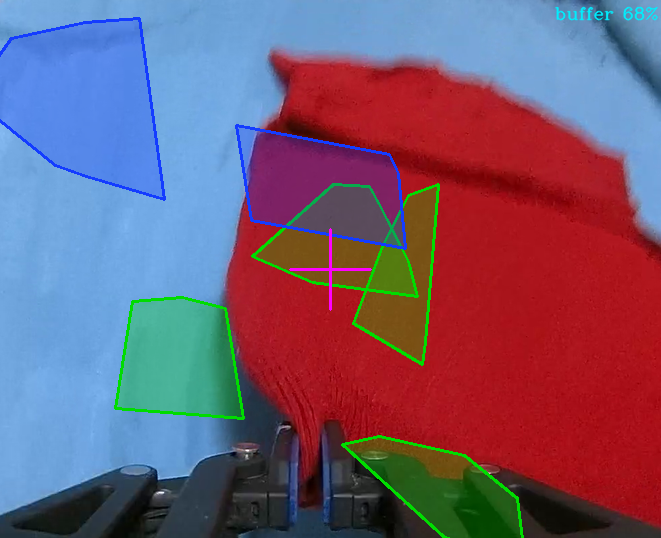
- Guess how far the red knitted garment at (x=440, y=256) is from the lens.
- 34.9 cm
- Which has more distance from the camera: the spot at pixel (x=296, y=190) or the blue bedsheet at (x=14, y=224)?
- the spot at pixel (x=296, y=190)
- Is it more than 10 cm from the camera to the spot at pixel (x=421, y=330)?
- yes
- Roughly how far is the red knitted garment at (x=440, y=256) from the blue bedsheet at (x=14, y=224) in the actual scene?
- 29.6 cm
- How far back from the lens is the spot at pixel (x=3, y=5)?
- 47.4 cm
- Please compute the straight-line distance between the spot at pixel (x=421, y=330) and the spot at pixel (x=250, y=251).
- 11.5 cm
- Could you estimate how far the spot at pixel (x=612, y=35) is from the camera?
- 104.5 cm
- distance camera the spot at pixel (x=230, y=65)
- 47.8 cm
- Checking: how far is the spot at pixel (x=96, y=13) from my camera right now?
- 50.5 cm
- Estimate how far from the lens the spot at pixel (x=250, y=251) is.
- 30.9 cm
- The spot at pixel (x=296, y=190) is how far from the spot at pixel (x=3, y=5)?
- 49.6 cm
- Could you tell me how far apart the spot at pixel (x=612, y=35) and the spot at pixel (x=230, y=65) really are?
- 108.1 cm
